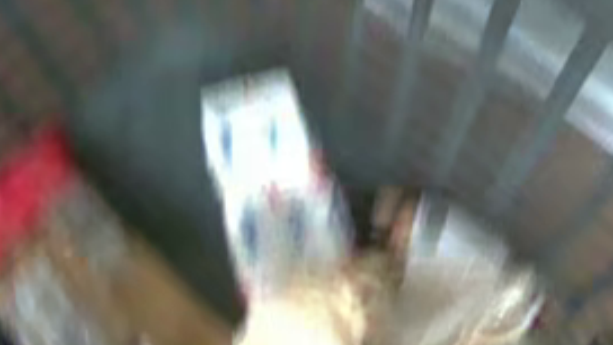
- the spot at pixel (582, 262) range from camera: 14.7 inches
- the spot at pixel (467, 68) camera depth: 12.8 inches
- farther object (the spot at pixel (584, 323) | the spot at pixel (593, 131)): The spot at pixel (584, 323)
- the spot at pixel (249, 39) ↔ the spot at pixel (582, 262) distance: 9.7 inches
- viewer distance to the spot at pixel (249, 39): 18.7 inches
